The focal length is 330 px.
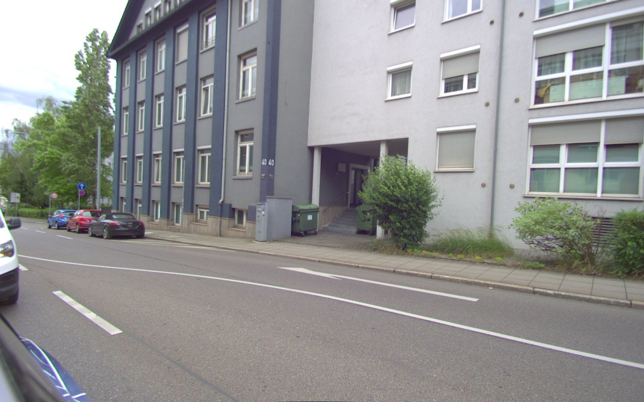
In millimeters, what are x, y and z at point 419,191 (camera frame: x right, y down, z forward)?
(3185, -269, 10449)

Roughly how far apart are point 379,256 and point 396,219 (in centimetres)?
129

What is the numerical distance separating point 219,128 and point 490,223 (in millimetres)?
13297

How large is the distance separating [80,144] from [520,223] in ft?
131

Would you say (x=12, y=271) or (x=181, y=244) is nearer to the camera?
(x=12, y=271)

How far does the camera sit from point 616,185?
946 centimetres

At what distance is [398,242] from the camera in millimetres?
10984

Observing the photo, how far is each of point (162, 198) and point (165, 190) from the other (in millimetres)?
577

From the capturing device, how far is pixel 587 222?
782cm

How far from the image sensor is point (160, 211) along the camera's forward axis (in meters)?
21.8

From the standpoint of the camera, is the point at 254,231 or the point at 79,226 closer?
the point at 254,231

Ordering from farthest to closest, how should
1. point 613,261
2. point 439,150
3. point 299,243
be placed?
point 299,243, point 439,150, point 613,261

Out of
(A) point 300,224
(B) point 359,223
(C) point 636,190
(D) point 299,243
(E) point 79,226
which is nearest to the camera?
(C) point 636,190

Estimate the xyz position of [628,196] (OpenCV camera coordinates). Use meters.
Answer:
(8.61, -0.09, 9.26)

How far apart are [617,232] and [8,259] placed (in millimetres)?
11550

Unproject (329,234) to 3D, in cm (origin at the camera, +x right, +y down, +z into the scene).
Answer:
(63, 165, 1624)

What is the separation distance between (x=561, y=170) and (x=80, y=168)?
132ft

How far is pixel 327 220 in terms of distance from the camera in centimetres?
1827

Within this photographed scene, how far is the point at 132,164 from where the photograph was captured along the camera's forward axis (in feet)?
82.6

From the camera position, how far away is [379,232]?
47.2 ft

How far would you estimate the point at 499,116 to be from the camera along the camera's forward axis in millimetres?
11146

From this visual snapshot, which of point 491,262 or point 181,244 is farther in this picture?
point 181,244

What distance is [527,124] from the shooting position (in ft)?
35.0
